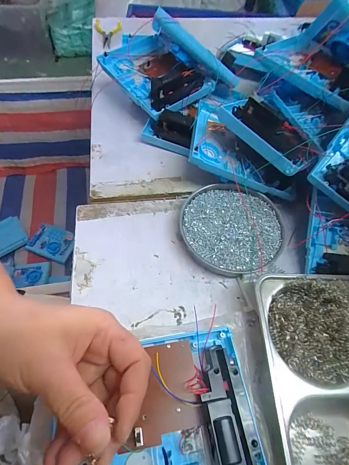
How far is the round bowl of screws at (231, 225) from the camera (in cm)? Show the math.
Endpoints: (179, 230), (284, 230)
Real span ≈ 14.1 cm
Span in the image = 284 − 179 = 105 px
Focal length ≈ 260 px
Distance from the camera = focal length × real span / span in the image = 260 × 14.1 / 105 = 34.9 cm
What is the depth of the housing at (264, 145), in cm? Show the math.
Endpoints: (223, 104), (299, 172)
Real span ≈ 13.0 cm
Span in the image = √((299 − 223)² + (172 − 104)²) = 102 px
Distance from the camera = focal length × real span / span in the image = 260 × 13.0 / 102 = 33.1 cm
